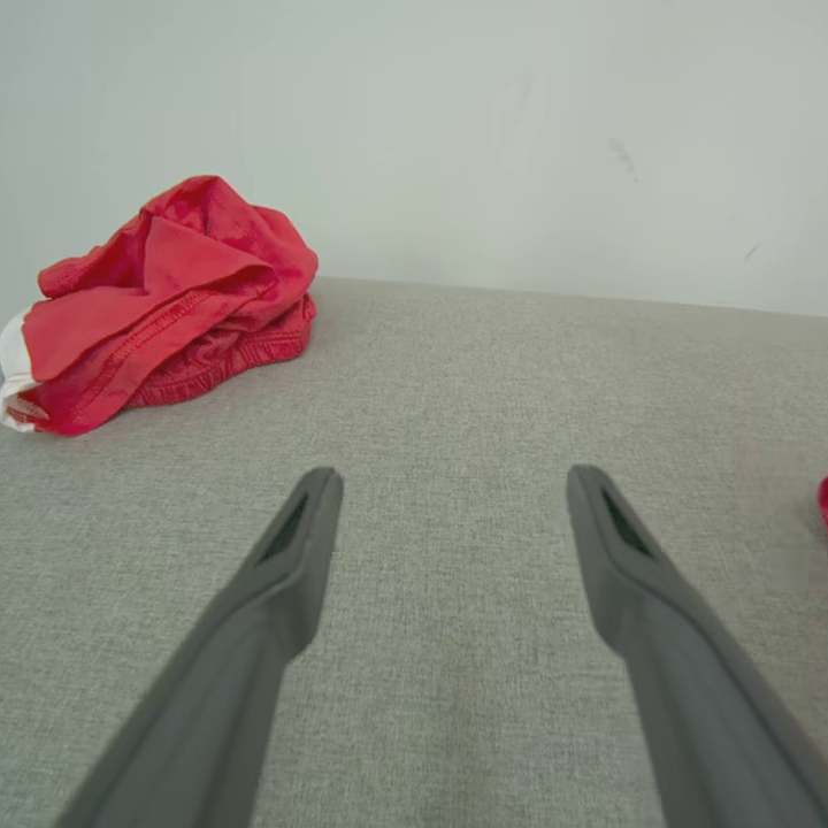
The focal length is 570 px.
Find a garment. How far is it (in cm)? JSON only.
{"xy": [177, 308], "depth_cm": 27.1}
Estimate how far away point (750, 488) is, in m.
0.244
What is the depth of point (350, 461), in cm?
25.3
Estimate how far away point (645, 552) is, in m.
0.082
